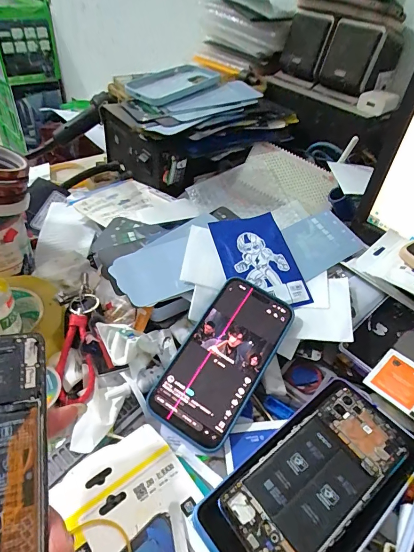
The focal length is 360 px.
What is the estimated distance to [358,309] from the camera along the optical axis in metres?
0.403

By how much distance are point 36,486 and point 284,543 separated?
172mm

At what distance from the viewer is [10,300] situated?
0.336 metres

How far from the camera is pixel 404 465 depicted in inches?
11.71

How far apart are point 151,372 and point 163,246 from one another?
0.488 feet

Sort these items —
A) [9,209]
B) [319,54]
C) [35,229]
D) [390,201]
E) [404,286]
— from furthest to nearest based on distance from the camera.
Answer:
[319,54] → [35,229] → [390,201] → [9,209] → [404,286]

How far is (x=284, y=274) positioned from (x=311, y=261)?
0.045 meters

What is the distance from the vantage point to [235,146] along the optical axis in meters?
0.539

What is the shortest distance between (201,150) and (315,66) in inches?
10.80

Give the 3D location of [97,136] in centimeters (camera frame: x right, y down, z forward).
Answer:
(-22.1, -28.1, 72.9)

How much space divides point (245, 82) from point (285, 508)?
24.50 inches

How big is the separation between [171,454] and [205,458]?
3.1 cm

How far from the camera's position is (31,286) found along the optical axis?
1.294 ft

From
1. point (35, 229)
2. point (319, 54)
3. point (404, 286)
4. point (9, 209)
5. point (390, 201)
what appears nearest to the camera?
point (404, 286)

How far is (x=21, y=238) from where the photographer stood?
0.433m

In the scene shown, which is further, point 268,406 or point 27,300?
point 27,300

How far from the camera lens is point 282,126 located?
0.571 m

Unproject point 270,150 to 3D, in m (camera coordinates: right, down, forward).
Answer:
(0.096, -0.190, 0.547)

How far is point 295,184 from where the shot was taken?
1.707 feet

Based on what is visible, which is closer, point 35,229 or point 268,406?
point 268,406

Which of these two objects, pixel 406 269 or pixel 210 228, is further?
pixel 210 228

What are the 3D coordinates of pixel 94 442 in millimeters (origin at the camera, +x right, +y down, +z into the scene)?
(-98, 146, 316)

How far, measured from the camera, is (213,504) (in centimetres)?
27.7
